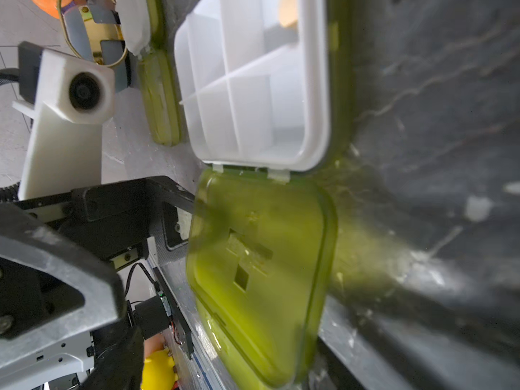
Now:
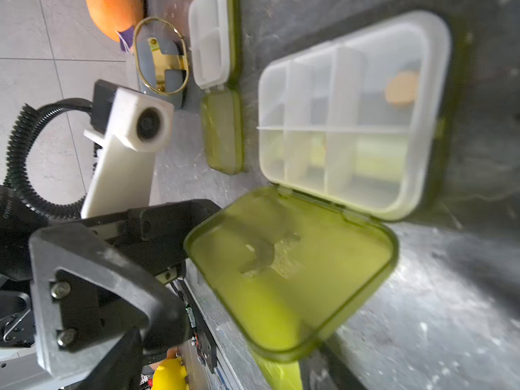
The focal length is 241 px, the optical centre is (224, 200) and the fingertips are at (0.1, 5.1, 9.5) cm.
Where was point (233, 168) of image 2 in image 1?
[171, 138]
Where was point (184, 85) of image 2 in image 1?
[123, 57]
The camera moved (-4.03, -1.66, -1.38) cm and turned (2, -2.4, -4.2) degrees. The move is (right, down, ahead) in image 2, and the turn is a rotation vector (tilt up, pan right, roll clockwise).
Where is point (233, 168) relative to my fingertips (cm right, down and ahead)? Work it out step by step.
In image 1: (171, 138)
Lens distortion: small
Without the rotation = (171, 138) rotated by (-2, 2.4, 4.2) degrees = (186, 144)
Parallax in x = 186 - 233 = -47 px
Pixels from centre = 186 - 224 = -38 px
Depth = (focal length * move right - pixels from centre * move ahead) / parallax = (241 * (-4.03) - (-38) * (-1.38)) / (-47) = (-971.23 - 52.44) / (-47) = -1023.67 / (-47) = 21.8 cm
Right of the camera: about 0.8 cm
Down from the camera: about -2.7 cm
Offset = (right, down, depth) - fingertips = (0.8, -2.7, 21.8) - (0.1, 5.1, 9.5) = (0.7, -7.8, 12.3) cm
Between the fingers? no
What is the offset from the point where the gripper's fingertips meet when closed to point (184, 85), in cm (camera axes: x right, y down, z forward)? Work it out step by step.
In image 1: (123, 57)
Lens distortion: small
Without the rotation = (123, 57) rotated by (-2, 2.4, 4.2) degrees = (147, 64)
Parallax in x = 147 - 184 = -37 px
Pixels from centre = 147 - 224 = -77 px
Depth = (focal length * move right - pixels from centre * move ahead) / parallax = (241 * (-4.03) - (-77) * (-1.38)) / (-37) = (-971.23 - 106.26) / (-37) = -1077.49 / (-37) = 29.1 cm
Right of the camera: about -4.8 cm
Down from the camera: about -13.0 cm
Offset = (right, down, depth) - fingertips = (-4.8, -13.0, 29.1) - (0.1, 5.1, 9.5) = (-4.9, -18.1, 19.6) cm
Between the fingers? no
